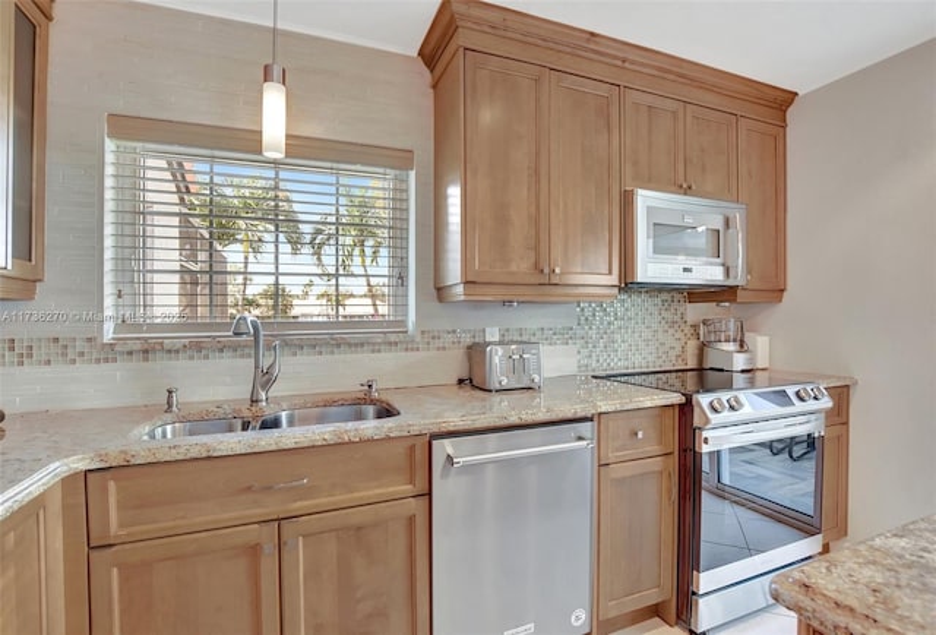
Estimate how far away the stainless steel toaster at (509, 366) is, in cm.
205.7
